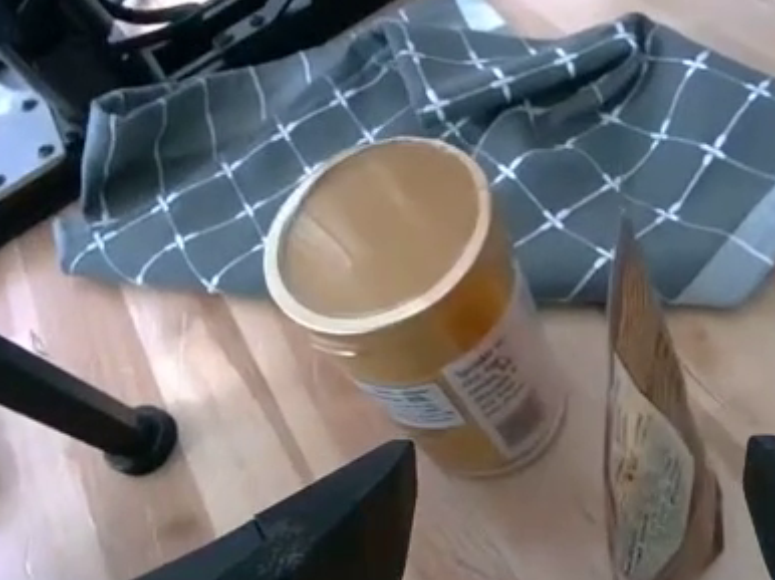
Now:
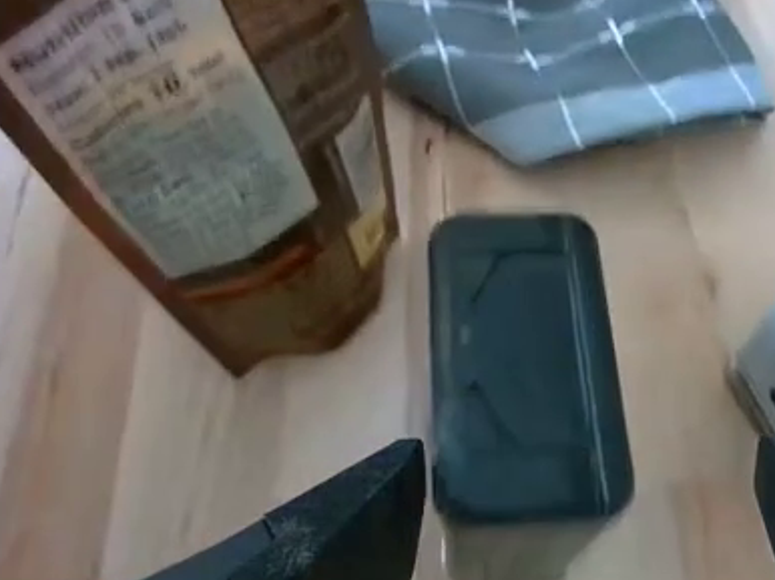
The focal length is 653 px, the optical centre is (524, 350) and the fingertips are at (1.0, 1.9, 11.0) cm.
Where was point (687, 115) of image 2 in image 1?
out of view
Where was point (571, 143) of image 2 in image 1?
[765, 265]
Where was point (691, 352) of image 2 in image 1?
out of view
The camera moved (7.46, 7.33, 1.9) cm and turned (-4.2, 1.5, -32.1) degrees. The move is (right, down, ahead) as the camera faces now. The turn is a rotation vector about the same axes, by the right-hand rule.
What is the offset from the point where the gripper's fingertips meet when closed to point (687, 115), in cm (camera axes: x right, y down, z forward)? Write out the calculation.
Match in image 1: out of view, so can't triangulate
Depth ~ 22.9 cm
Right of the camera = (x - centre x) * depth / focal length = (687 - 524) * 22.9 / 653 = 5.7 cm
Down from the camera = (y - centre y) * depth / focal length = (115 - 350) * 22.9 / 653 = -8.2 cm
Offset = (right, down, depth) - fingertips = (5.7, -8.2, 22.9) - (1.0, 1.9, 11.0) = (4.7, -10.1, 11.9) cm
If I closed now, would that point be between the fingertips? no
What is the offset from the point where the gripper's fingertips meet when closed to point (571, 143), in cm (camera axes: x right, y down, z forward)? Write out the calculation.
Match in image 1: (765, 265)
Lens distortion: small
Corrected for the turn = (765, 265) rotated by (4.2, -1.5, 32.1) degrees = (769, 356)
Disparity in y = 356 - 143 = 213 px
Pixels from centre = 356 - 350 = 6 px
Depth = (focal length * move down - pixels from centre * move ahead) / disparity = (653 * 7.33 - 6 * 1.9) / 213 = (4786.49 - 11.4) / 213 = 4775.09 / 213 = 22.4 cm
Right of the camera = (x - centre x) * depth / focal length = (571 - 524) * 22.4 / 653 = 1.6 cm
Down from the camera = (y - centre y) * depth / focal length = (143 - 350) * 22.4 / 653 = -7.1 cm
Offset = (right, down, depth) - fingertips = (1.6, -7.1, 22.4) - (1.0, 1.9, 11.0) = (0.6, -9.0, 11.4) cm
If I closed now, would that point be between the fingertips? no
